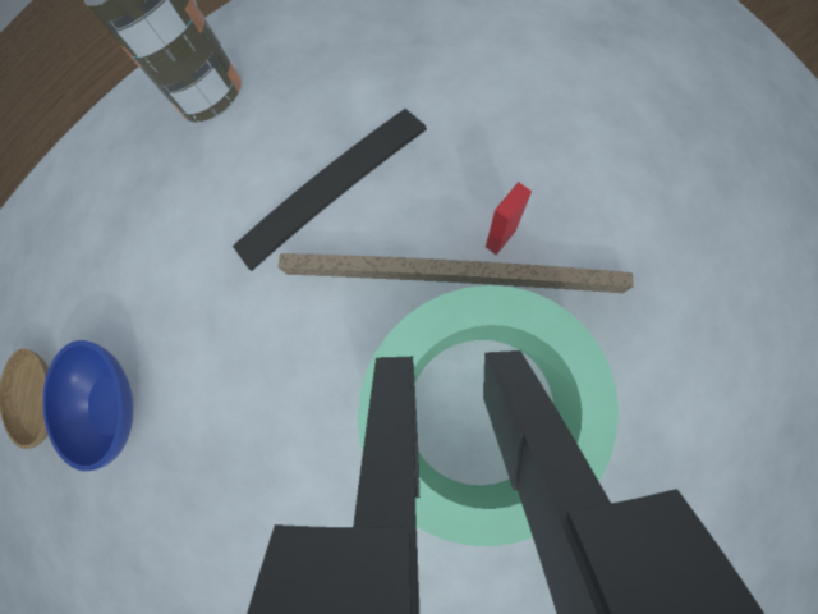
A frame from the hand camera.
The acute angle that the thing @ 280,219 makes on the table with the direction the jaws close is 38°.
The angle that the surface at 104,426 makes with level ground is 1°.
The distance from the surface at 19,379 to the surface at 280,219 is 259 millimetres.
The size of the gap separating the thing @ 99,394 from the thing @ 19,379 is 8 millimetres.
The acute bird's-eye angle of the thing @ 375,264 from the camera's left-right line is 4°.
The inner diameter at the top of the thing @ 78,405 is 74 millimetres.
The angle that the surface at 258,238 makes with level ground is 0°.
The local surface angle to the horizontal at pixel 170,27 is 90°.
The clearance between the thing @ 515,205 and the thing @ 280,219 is 77 millimetres.
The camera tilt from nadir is 13°.
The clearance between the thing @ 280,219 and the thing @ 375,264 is 11 millimetres.
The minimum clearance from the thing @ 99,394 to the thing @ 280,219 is 100 millimetres.
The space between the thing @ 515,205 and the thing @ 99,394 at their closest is 220 millimetres.
